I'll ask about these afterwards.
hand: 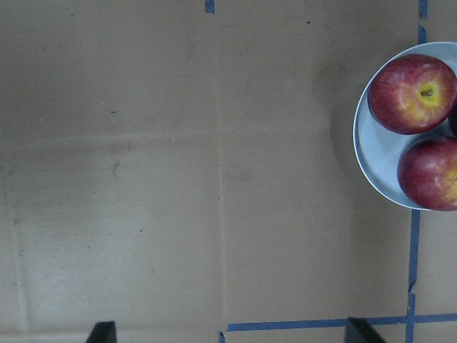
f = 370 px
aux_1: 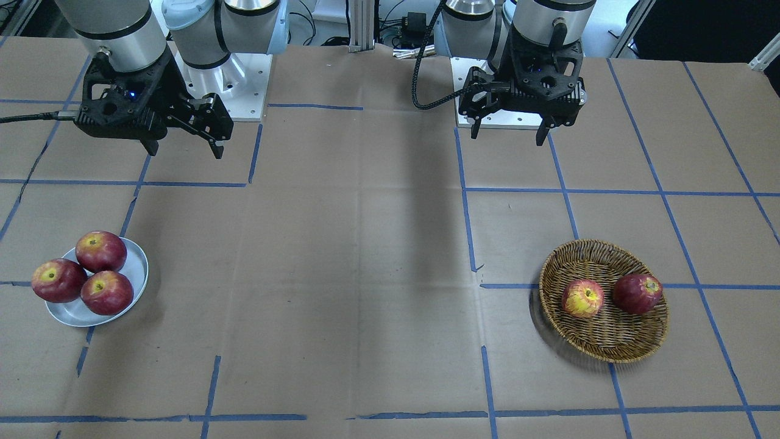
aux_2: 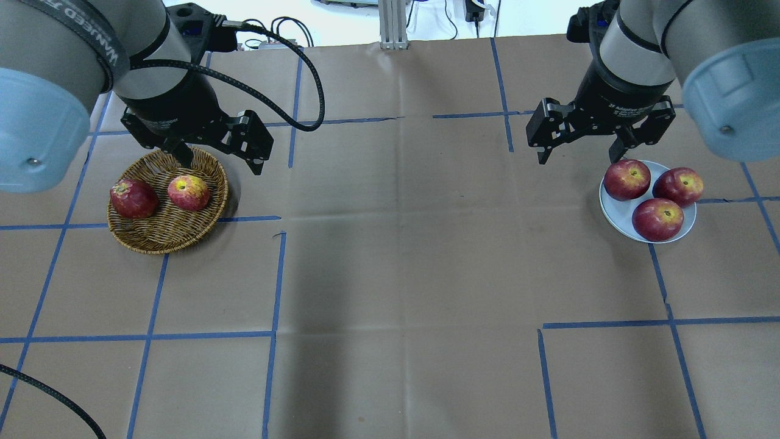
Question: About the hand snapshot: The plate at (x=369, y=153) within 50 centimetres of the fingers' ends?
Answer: Yes.

